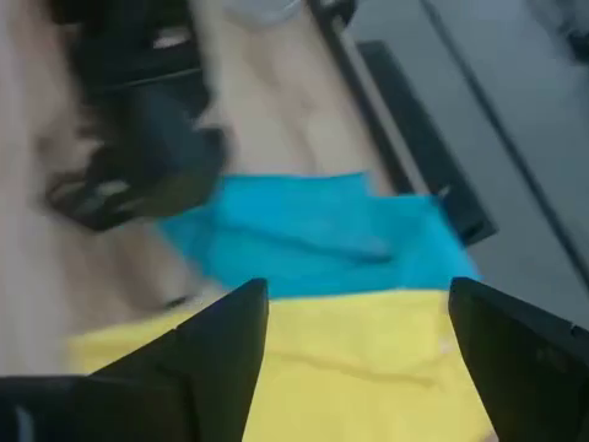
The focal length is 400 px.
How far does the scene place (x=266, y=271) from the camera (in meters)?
0.443

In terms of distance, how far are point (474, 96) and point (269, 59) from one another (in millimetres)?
1786

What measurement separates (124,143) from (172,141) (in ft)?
0.103

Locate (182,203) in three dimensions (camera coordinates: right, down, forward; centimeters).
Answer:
(-7.6, -1.2, 27.8)

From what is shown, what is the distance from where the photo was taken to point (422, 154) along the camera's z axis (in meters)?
0.934

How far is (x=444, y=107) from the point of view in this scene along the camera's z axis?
6.259ft

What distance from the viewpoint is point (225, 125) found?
1.659ft

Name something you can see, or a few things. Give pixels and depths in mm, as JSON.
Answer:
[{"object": "yellow towel", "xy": [333, 350], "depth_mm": 425}]

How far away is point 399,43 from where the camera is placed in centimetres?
200.4

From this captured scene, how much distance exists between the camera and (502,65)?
7.150ft

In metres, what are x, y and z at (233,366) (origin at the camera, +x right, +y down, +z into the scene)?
(-0.012, 0.029, 0.079)

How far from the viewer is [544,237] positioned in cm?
175.7

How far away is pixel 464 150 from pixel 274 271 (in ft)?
5.446

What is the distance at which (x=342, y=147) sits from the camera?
541mm

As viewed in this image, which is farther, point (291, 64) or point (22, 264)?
point (291, 64)

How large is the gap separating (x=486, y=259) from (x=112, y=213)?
1.604 metres

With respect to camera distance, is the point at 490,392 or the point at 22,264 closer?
the point at 490,392

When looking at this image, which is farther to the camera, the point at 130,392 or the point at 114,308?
the point at 114,308
